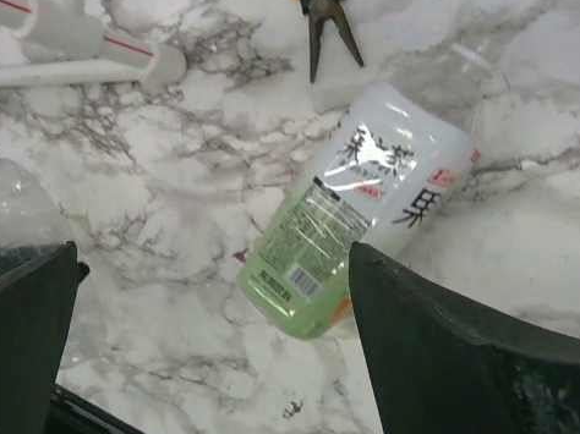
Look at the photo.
[request] to reach the yellow-handled pliers do the jaws go right? (yes/no)
[reply] Yes
[request] if the hand moves 0.58m straight ahead, does it still fall short of the yellow-handled pliers
(yes/no)
[reply] No
